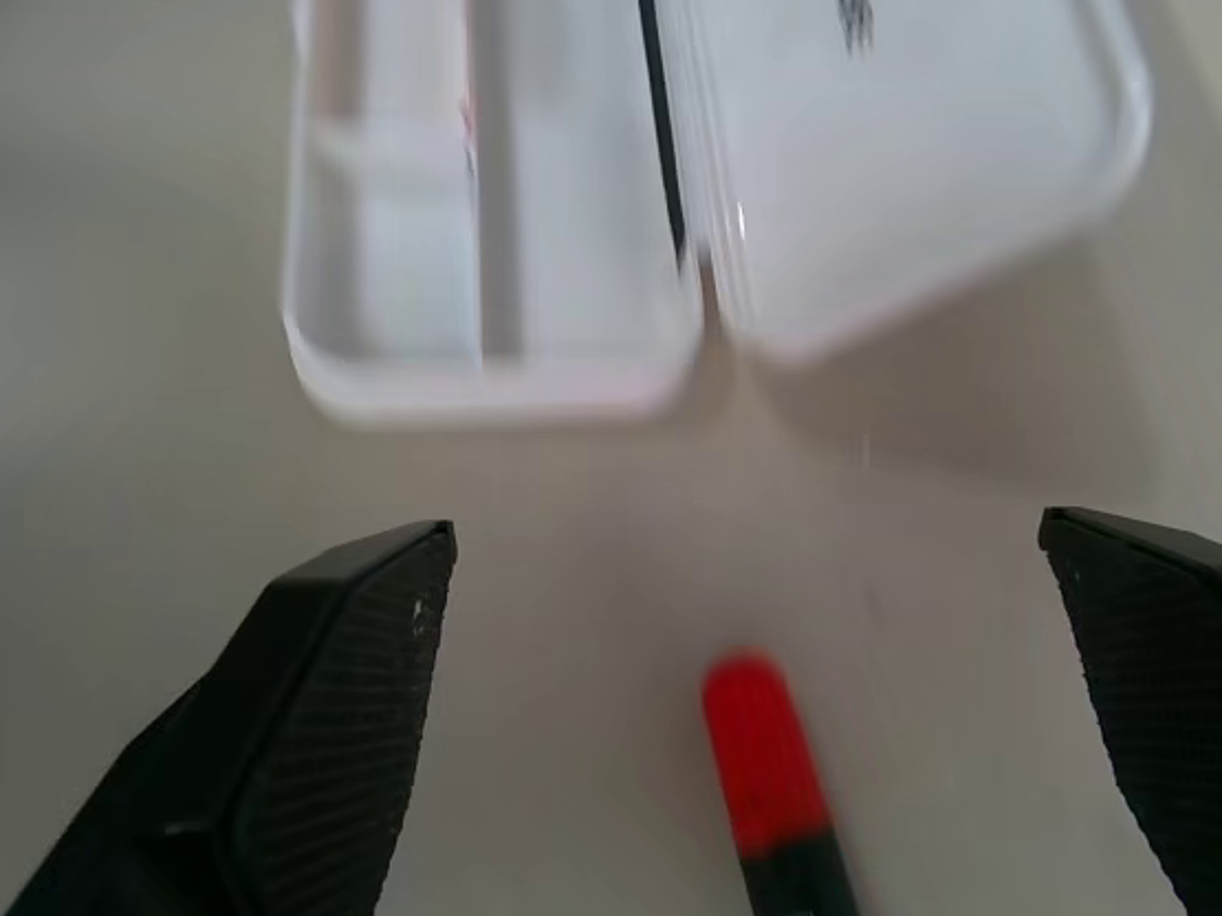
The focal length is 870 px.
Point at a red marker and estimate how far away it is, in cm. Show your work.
Location: (789, 853)
Edge pixels: (737, 847), (830, 819)
Span in pixels = sqrt((830 - 737)**2 + (847 - 819)**2) = 97 px
Actual span ~ 2.0 cm
Distance from the camera = focal length * actual span / span in pixels = 870 * 2.0 / 97 = 17.9 cm
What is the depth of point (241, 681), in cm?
6.2
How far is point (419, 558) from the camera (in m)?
0.09
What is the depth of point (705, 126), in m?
0.20
